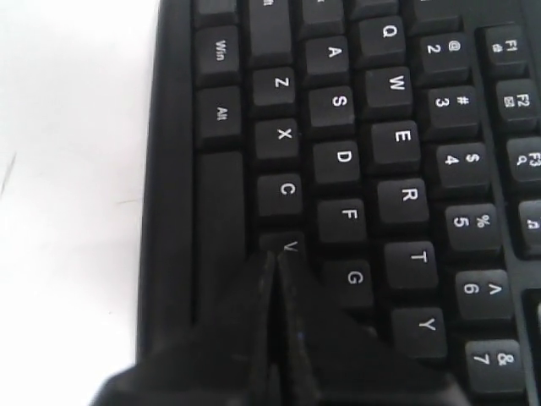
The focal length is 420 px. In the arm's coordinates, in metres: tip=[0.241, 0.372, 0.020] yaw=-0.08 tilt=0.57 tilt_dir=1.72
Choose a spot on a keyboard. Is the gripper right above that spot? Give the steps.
Keyboard: at (357, 135)
Where the gripper would land: (277, 302)
Error right in the image ≈ 0.026 m
Error up in the image ≈ 0.052 m
Image right, in the arm's axes = (cos(yaw), sin(yaw)) = (cos(-0.08), sin(-0.08)) = (0.997, -0.080)
Image up, in the arm's axes = (-sin(yaw), cos(yaw)) = (0.080, 0.997)
Move = error right × image right + error up × image up = 0.026 × (0.997, -0.080) + 0.052 × (0.080, 0.997) = (0.030, 0.050) m
Target = tip + move = (0.241, 0.372) + (0.030, 0.050) = (0.271, 0.422) m
Distance to move = √(0.030² + 0.050²) = 0.058 m
Lined up (within 0.02 m)? 0.058 ≥ 0.02, so no
